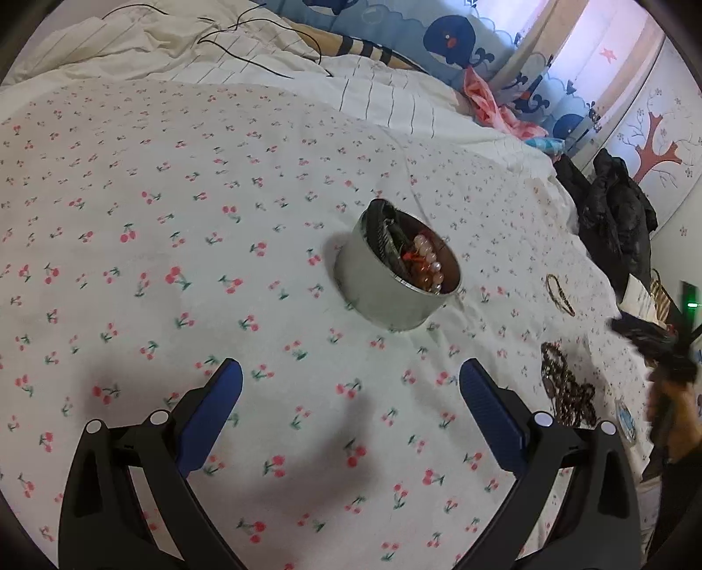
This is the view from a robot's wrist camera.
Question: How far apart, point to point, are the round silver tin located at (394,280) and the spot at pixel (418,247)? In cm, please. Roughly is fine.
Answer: approx. 6cm

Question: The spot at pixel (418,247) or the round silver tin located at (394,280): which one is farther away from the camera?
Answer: the spot at pixel (418,247)

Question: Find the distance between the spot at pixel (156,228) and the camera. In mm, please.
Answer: approx. 160mm

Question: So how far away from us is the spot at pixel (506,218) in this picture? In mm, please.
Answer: approx. 405mm

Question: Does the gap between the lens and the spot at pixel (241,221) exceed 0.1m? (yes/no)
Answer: yes

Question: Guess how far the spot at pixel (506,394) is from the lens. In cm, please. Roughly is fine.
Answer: approx. 8cm

